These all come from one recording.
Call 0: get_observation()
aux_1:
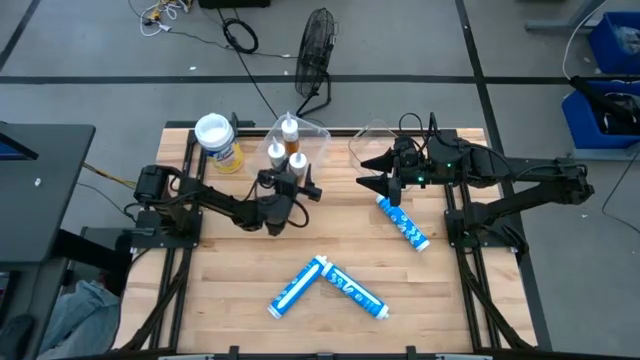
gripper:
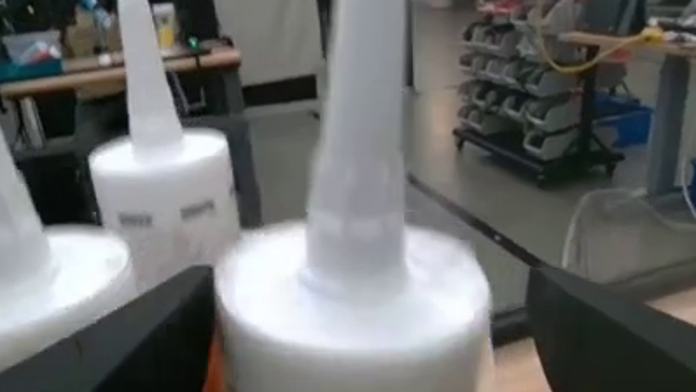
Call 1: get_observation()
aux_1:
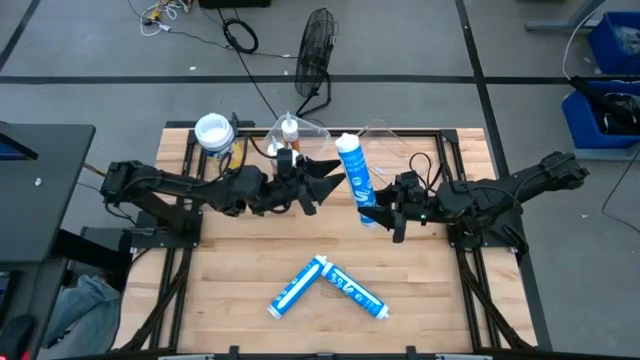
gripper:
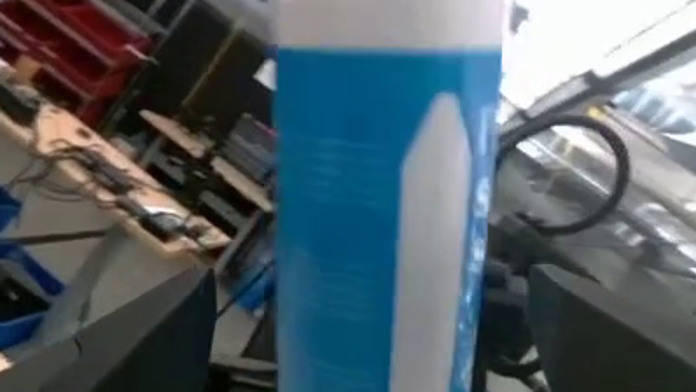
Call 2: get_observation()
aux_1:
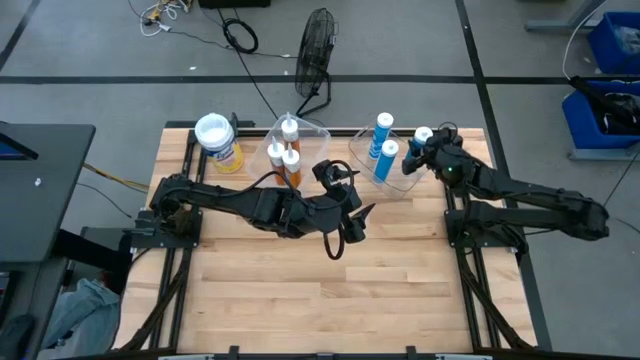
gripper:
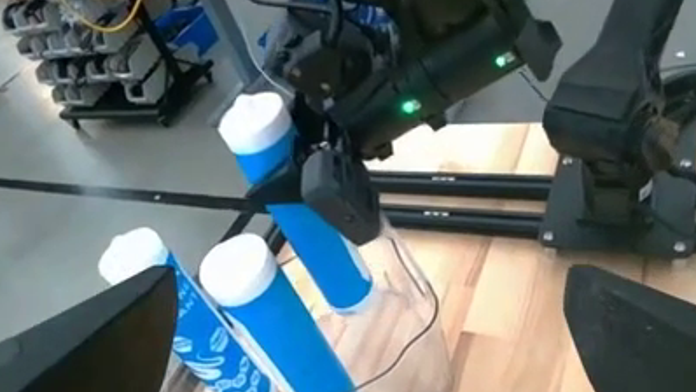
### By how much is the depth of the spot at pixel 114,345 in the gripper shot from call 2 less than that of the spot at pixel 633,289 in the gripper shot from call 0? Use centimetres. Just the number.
39

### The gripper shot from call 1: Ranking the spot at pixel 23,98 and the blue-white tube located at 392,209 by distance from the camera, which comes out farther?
spot at pixel 23,98

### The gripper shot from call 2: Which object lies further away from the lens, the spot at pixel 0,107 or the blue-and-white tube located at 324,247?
spot at pixel 0,107

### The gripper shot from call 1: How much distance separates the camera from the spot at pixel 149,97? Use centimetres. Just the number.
454

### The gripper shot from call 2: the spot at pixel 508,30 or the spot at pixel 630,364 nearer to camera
spot at pixel 630,364

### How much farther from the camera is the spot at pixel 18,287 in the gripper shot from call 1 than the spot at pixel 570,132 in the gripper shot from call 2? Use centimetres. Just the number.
167

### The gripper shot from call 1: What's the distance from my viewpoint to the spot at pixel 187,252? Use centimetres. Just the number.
184

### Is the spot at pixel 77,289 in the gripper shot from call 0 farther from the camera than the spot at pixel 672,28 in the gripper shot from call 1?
no

